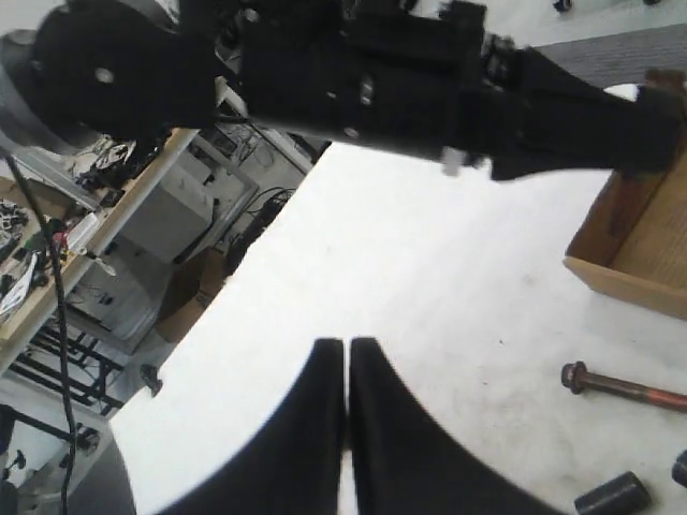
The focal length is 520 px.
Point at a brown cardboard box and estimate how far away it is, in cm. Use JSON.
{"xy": [196, 283], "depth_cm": 216.1}
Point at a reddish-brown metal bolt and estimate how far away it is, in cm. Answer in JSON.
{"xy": [575, 378], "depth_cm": 32.2}
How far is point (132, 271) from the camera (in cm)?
352.1
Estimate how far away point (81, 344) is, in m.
3.039
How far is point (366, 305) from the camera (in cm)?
52.2
